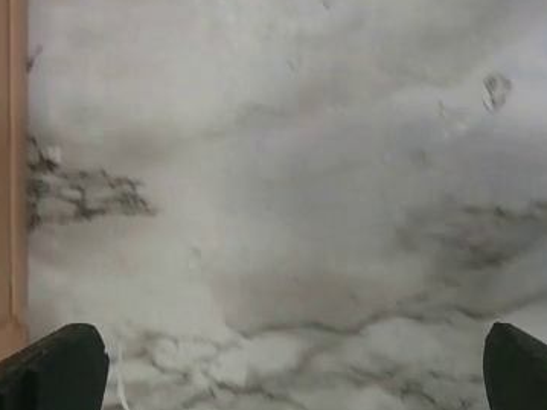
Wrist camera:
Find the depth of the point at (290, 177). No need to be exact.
18 centimetres
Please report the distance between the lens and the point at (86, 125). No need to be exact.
20 centimetres
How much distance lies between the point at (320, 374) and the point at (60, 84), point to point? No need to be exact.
12 centimetres
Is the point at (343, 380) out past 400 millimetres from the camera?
nope
